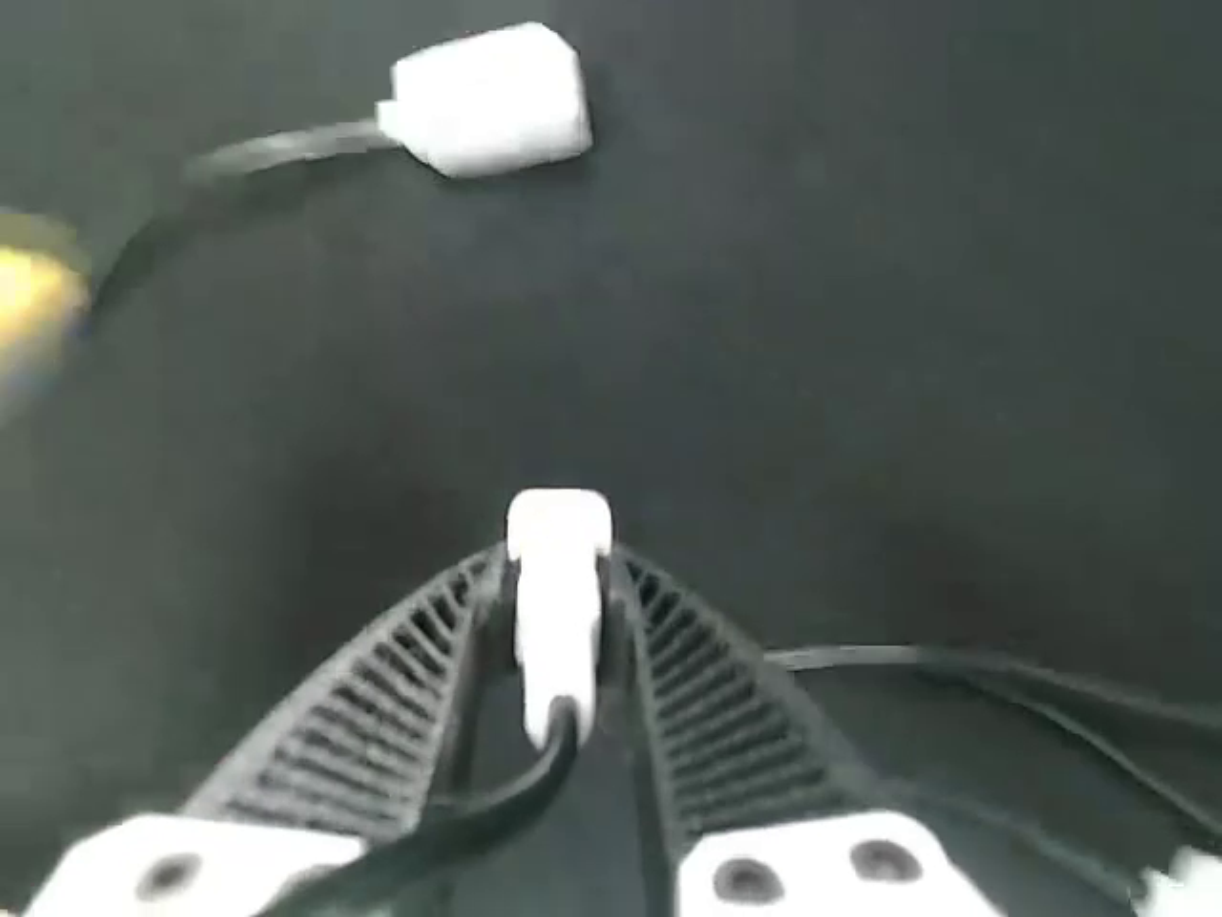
[request] Which sits further from the lens, the small white plug or the socket?
Options: the socket | the small white plug
[reply] the socket
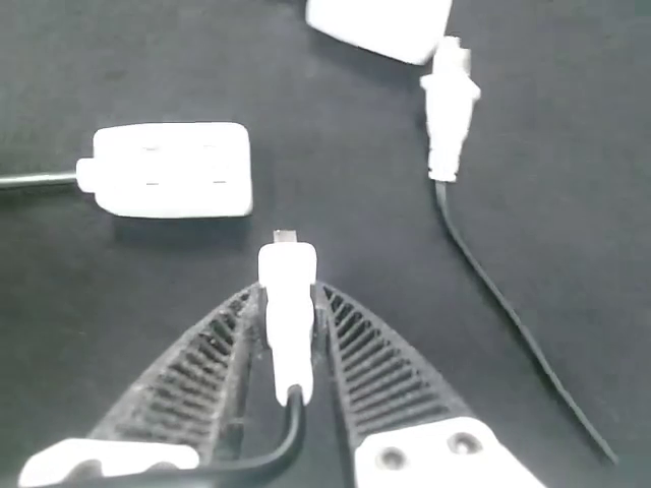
[request] Which sits further from the lens, the white block or the white two-prong plug?
Options: the white block | the white two-prong plug
[reply] the white block
